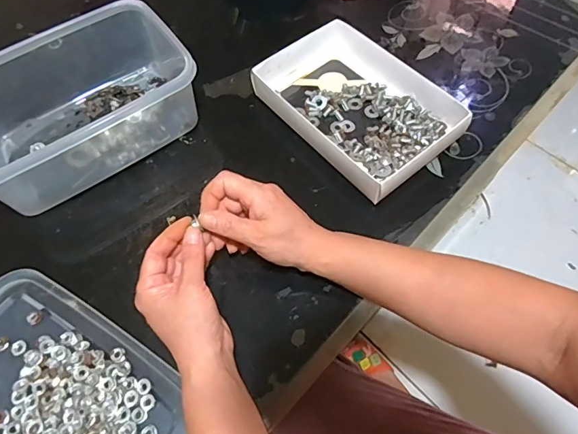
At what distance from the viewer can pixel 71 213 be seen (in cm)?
45.7

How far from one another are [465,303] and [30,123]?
499mm

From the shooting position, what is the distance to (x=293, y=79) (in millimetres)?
524

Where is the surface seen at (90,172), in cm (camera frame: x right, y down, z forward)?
(-21.5, -5.0, 46.9)

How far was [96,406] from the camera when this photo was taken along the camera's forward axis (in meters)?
0.360

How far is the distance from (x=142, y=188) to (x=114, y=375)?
189 millimetres

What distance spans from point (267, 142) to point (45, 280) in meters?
0.262

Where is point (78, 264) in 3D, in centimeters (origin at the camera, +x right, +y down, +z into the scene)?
(-20.7, 4.5, 43.2)

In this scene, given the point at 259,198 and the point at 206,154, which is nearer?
the point at 259,198

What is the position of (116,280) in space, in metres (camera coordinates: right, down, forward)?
(-0.165, 0.059, 0.423)

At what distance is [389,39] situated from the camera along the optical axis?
1.846 feet

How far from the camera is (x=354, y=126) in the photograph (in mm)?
493

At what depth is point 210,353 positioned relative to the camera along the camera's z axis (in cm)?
34.4

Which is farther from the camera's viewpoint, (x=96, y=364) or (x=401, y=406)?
(x=401, y=406)

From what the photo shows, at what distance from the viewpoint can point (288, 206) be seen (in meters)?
0.381

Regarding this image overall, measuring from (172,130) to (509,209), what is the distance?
733mm

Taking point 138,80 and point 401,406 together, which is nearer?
point 401,406

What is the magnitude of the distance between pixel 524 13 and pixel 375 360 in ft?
1.844

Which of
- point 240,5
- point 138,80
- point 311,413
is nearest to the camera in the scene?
point 311,413

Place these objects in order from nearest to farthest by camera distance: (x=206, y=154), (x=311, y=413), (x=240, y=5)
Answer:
(x=311, y=413) → (x=206, y=154) → (x=240, y=5)

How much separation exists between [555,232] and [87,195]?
2.873ft

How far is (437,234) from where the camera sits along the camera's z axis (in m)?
0.438

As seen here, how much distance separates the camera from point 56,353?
1.262 feet
